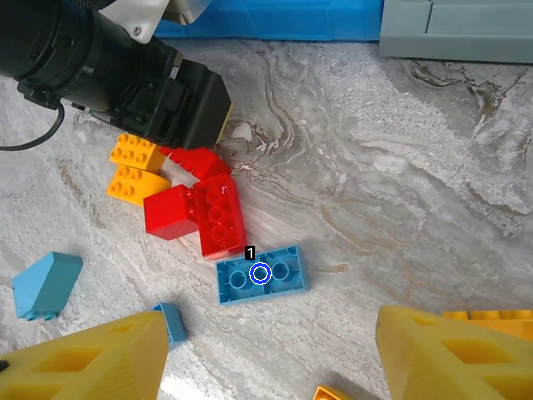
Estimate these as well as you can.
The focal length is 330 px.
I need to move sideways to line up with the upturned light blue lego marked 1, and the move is 0.6cm left.
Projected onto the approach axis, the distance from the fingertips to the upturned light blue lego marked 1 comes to 12.3cm.
